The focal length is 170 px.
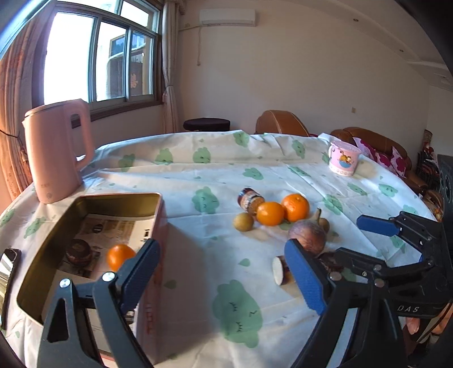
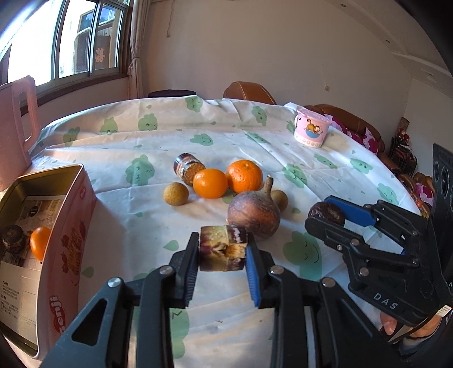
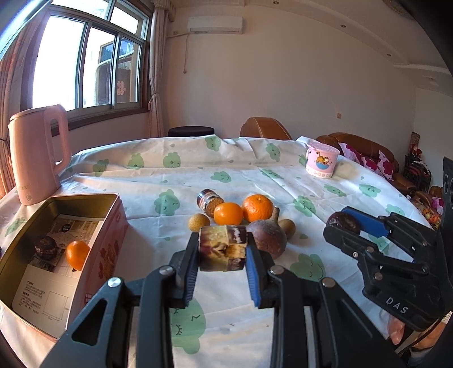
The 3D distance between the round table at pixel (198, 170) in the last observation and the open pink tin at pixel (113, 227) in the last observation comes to 10 in.
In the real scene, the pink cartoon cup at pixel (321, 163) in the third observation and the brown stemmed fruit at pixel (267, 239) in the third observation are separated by 14 in, point to point.
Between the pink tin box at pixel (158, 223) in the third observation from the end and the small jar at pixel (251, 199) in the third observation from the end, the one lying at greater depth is the small jar.
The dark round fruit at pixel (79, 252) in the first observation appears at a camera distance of 6 in.
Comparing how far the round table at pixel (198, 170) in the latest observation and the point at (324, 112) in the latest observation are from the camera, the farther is the point at (324, 112) in the latest observation.
